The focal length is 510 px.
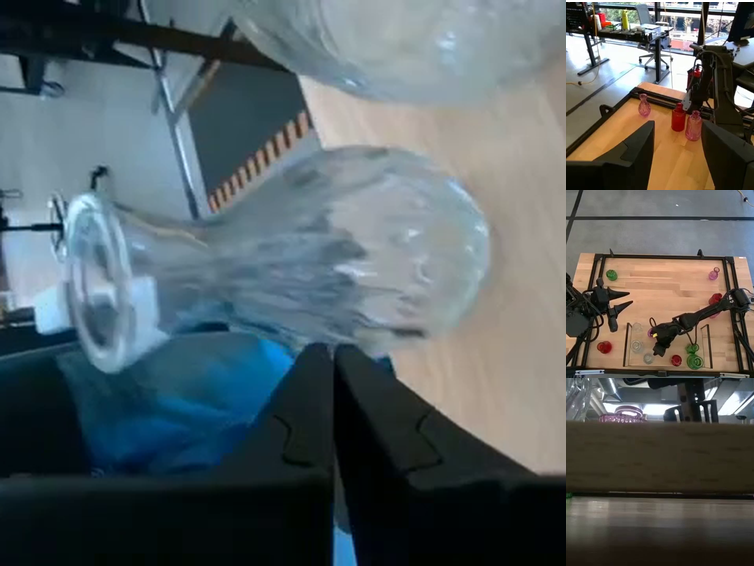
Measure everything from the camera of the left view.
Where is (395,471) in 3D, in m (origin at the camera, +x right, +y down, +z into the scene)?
(0.014, 0.023, 0.061)

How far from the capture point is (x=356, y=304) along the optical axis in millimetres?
153

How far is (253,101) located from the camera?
5.880ft

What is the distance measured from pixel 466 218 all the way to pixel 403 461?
4.23 inches

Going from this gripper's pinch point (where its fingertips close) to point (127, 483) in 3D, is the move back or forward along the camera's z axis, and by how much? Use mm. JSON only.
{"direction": "back", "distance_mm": 73}

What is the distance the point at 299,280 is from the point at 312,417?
0.084 metres

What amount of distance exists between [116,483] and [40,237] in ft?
11.616

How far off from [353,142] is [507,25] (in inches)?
2.96

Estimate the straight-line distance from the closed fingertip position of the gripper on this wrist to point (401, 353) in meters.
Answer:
0.086

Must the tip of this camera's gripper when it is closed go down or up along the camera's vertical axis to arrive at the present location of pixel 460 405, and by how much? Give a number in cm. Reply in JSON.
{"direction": "down", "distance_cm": 2.2}

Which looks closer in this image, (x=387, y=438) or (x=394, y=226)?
(x=387, y=438)

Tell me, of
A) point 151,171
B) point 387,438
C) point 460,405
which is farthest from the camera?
point 151,171

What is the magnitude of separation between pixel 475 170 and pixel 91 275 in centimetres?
12.4

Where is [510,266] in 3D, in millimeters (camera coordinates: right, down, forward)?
(67, -5, 150)

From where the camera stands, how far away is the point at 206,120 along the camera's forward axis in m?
2.093

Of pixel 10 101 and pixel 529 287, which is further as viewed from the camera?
pixel 10 101

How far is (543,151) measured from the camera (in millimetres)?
138

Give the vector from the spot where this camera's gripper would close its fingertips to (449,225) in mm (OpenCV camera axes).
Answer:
(40, -35, 43)

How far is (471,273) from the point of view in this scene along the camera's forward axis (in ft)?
0.504

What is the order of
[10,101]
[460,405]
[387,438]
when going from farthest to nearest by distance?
[10,101] → [460,405] → [387,438]

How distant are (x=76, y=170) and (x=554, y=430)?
364.7 cm

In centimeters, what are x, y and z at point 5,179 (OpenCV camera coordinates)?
(-188.4, -70.1, 342.8)

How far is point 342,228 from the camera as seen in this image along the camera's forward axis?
0.504 ft

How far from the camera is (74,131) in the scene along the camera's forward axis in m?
3.339

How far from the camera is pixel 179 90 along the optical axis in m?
2.267

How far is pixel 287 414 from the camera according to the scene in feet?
0.239

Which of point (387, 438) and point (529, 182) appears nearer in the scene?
point (387, 438)
